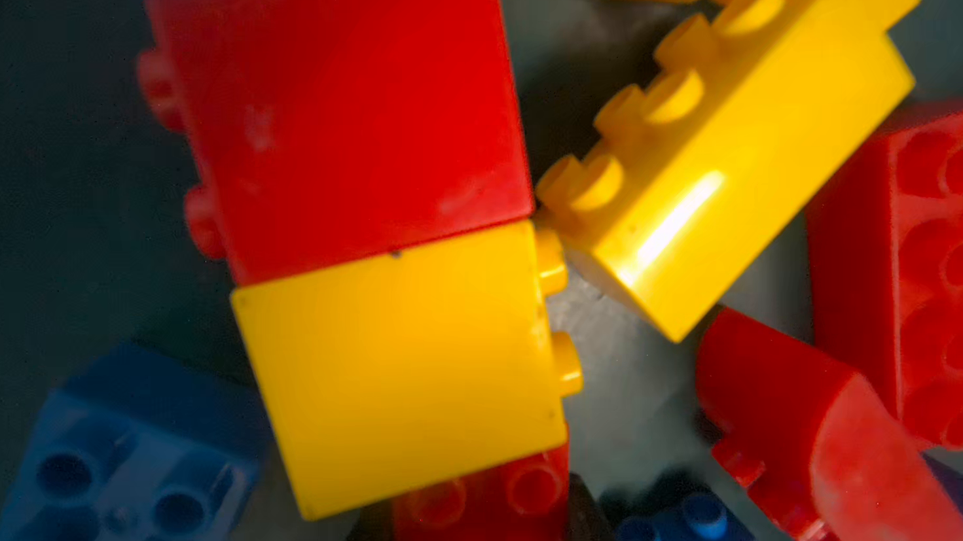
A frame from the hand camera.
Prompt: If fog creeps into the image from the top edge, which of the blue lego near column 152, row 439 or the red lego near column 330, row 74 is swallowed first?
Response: The red lego

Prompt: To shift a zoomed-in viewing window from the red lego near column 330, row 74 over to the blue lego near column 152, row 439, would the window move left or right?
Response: Left

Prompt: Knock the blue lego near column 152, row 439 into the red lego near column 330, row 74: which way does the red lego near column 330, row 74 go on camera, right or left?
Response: Right

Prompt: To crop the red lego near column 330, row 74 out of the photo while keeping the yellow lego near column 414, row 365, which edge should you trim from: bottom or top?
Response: Top

